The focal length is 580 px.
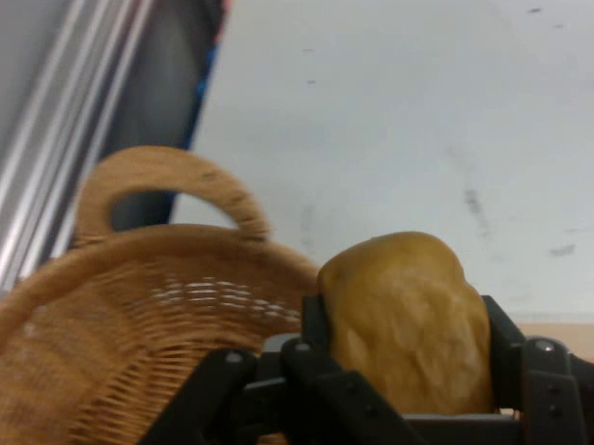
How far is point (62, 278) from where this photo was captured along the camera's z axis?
0.324 metres

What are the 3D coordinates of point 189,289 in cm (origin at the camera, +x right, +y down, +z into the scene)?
(-6.3, 3.9, 34.3)

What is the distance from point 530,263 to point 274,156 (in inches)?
7.84

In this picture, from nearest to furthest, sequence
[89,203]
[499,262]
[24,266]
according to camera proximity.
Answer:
1. [89,203]
2. [499,262]
3. [24,266]

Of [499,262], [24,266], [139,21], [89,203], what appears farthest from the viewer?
[139,21]

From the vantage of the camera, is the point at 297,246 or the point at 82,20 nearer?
the point at 297,246

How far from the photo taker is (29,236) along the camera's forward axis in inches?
20.44

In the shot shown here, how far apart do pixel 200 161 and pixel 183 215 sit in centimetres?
16.2

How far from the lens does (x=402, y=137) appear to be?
44.0cm

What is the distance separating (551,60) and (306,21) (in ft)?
0.660

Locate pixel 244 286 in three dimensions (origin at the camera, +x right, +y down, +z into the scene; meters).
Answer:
(-0.030, 0.036, 0.334)

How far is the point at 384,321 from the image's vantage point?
0.490 ft

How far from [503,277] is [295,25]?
10.93 inches

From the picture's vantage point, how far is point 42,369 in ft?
1.110

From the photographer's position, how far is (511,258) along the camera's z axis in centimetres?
38.5

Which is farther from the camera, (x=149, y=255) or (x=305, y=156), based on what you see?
(x=305, y=156)

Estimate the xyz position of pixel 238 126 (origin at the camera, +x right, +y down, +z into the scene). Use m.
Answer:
(-0.048, -0.077, 0.471)

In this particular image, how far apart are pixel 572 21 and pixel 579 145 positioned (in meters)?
0.114

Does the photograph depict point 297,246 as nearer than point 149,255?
No

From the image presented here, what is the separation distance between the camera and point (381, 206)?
0.418 metres

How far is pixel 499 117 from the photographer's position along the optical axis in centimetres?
43.3

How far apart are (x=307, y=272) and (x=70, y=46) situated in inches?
16.56

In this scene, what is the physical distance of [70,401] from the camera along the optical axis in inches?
13.71
